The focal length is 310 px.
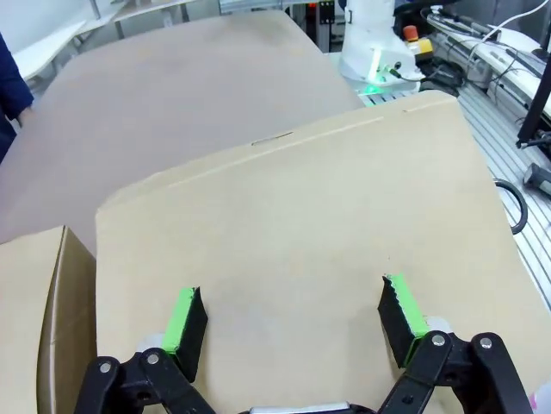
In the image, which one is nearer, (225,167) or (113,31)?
(225,167)

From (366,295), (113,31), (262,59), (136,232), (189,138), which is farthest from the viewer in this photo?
(113,31)

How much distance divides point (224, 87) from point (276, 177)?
329 mm

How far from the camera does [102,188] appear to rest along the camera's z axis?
321mm

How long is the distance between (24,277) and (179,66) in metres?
0.465

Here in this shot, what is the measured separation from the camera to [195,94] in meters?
0.432

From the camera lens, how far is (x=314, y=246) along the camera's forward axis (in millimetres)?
144

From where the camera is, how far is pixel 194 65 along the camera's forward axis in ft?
1.639

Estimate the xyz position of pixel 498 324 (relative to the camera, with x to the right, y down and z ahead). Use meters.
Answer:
(0.102, 0.052, 0.110)

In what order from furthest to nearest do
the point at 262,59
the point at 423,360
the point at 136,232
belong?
the point at 262,59 → the point at 136,232 → the point at 423,360

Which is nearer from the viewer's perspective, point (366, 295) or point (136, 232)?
point (366, 295)

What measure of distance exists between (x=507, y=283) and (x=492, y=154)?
21.62 inches

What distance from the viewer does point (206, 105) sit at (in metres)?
0.411

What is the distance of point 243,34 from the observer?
58.7cm

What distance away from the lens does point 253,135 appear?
0.361 meters

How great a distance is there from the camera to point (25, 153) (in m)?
0.386

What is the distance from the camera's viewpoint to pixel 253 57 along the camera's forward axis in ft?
1.655

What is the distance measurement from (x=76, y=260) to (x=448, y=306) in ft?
0.719

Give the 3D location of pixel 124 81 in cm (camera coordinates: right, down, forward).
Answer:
(-27.5, -23.6, 49.0)

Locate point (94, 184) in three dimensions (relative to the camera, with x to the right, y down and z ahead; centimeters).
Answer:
(-21.5, -3.2, 32.7)

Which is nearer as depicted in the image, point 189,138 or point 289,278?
point 289,278

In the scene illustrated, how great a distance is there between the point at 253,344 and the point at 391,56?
720 mm

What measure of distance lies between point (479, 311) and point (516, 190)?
20.10 inches
